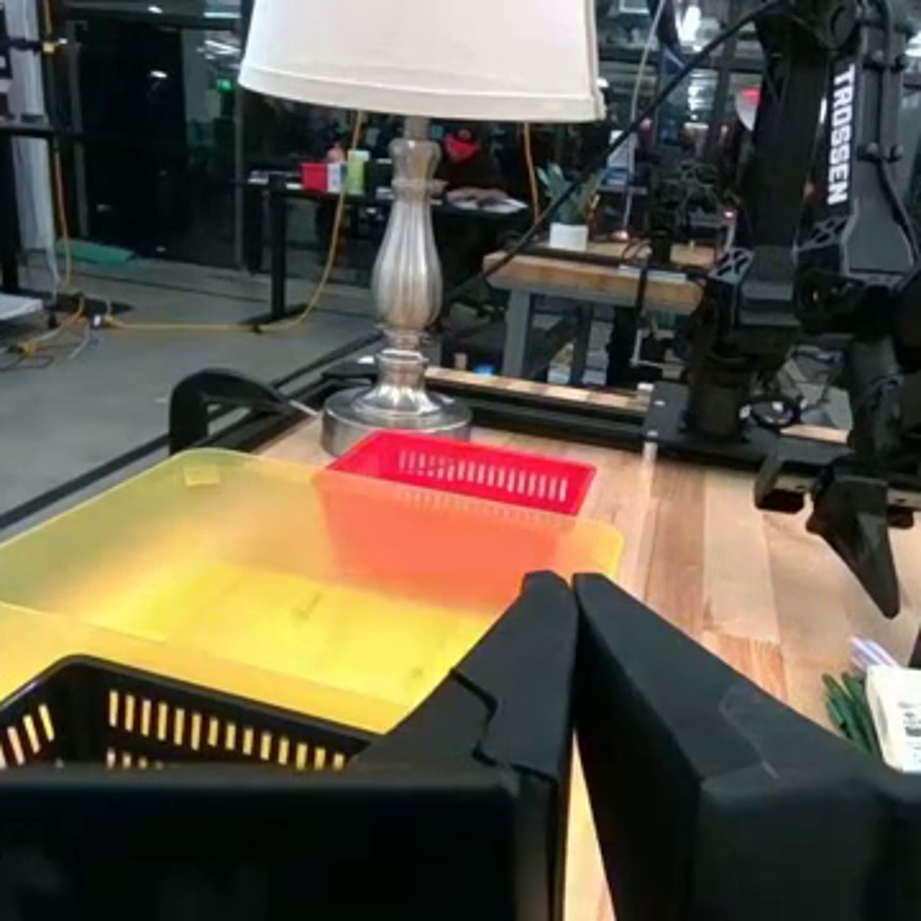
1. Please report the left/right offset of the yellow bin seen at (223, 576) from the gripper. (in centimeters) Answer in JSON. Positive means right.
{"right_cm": -17.0}
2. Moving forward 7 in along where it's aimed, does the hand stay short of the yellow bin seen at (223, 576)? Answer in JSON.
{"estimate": true}
